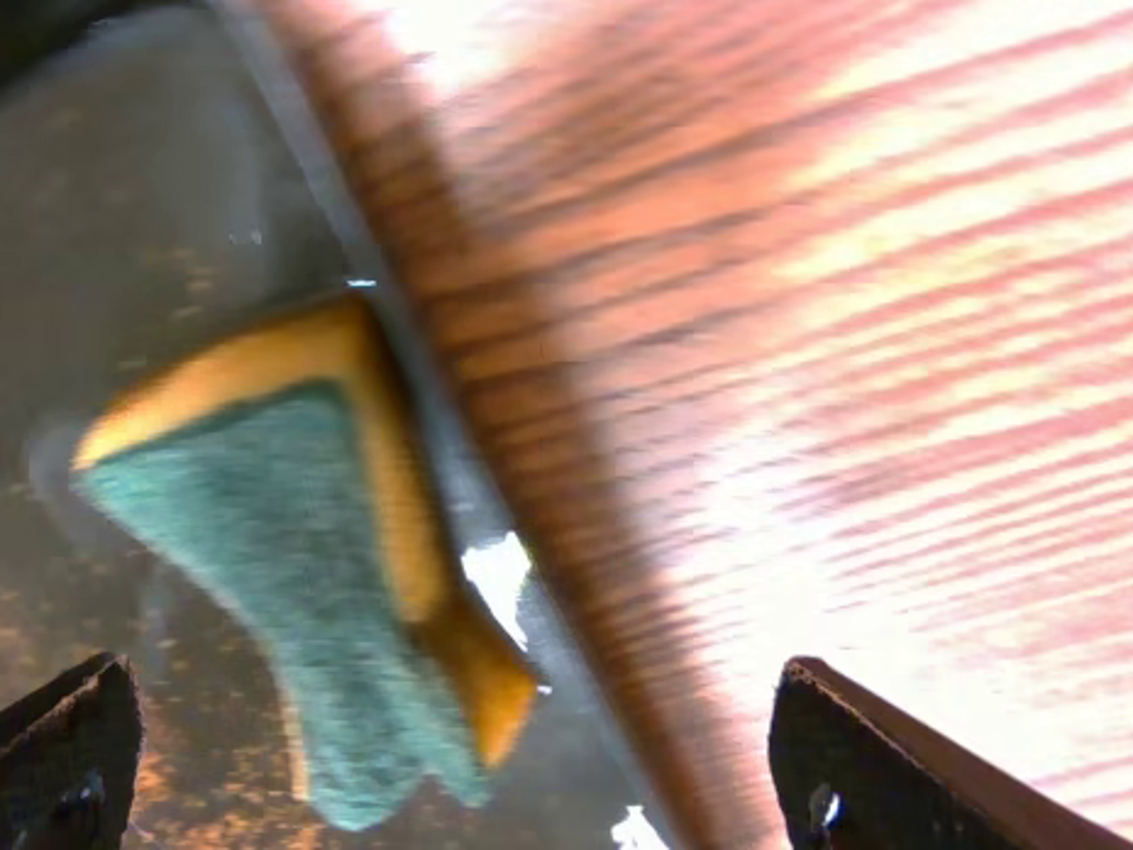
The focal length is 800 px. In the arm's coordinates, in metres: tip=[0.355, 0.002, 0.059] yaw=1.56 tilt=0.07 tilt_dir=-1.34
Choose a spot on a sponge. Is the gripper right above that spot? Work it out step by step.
Sponge: pixel (299, 558)
Spot straight below the gripper: (475, 444)
Gap right in the image ≈ -0.027 m
Gap up in the image ≈ -0.006 m
Image right, in the arm's axes = (cos(yaw), sin(yaw)) = (cos(1.56), sin(1.56)) = (0.011, 1.000)
Image up, in the arm's axes = (-sin(yaw), cos(yaw)) = (-1.000, 0.011)
Move = gap right * image right + gap up * image up = -0.027 * (0.011, 1.000) + (-0.006) * (-1.000, 0.011) = (0.006, -0.027) m
Goal = tip + move = (0.355, 0.002) + (0.006, -0.027) = (0.361, -0.025) m
Length of the move = sqrt(0.006^2 + (-0.027)^2) = 0.028 m
Lined up (within 0.02 m)? 0.028 >= 0.02, so no
